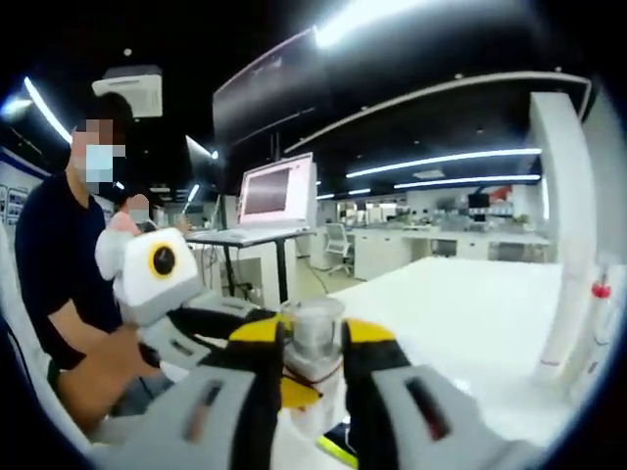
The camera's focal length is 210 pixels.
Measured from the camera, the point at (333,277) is 131.1 inches away.
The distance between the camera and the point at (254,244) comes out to 17.6 inches.
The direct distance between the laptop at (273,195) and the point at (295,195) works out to 3.9 inches.
